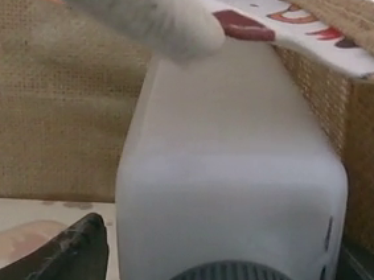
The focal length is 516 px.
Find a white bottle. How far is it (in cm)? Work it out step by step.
Position in the image: (227, 189)
Edges: (118, 240), (340, 240)
Span in the image = 340 - 118 = 222 px
Real span: about 4.5 cm
Distance = focal length * real span / span in the image = 516 * 4.5 / 222 = 10.5 cm
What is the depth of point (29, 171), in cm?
26.9
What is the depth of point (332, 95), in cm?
13.5
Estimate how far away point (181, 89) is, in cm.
13.3
